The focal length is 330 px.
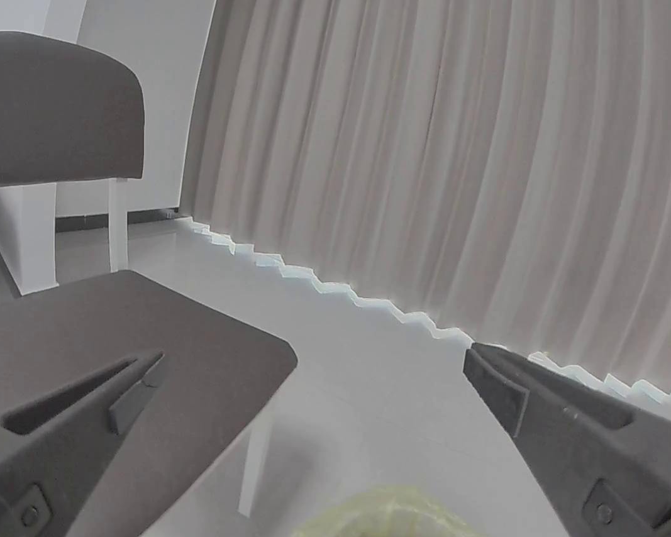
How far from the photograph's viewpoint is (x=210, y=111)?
1.850 m

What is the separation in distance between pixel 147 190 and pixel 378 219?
1458 millimetres

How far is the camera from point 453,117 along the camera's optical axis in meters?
1.285

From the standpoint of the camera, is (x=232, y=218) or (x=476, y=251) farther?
(x=232, y=218)

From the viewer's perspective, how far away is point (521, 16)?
3.427 feet

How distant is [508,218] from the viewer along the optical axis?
131.9 cm

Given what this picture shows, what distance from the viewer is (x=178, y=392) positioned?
1.069 ft

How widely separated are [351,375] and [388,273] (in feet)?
2.110

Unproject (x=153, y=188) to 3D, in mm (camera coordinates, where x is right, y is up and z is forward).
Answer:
(-1177, 478, 1862)

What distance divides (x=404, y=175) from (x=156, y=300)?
49.66 inches

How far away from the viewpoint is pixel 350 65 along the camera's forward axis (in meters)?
1.462

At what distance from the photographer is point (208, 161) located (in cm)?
194.5

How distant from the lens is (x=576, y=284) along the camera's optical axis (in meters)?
1.253

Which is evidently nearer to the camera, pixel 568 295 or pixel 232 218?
pixel 568 295

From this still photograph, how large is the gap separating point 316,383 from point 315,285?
0.770 meters

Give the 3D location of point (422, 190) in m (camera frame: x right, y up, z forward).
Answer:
(0.412, 0.350, 1.471)

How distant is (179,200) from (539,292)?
221.1cm

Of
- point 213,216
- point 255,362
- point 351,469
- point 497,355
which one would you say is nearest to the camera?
point 497,355

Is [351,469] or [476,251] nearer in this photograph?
[351,469]

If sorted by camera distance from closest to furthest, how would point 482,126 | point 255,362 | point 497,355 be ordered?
point 497,355 < point 255,362 < point 482,126

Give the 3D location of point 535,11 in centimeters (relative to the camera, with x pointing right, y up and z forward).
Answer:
(93.7, 107.2, 103.1)

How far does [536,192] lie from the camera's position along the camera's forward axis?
1225mm

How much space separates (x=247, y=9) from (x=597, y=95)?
6.534 ft
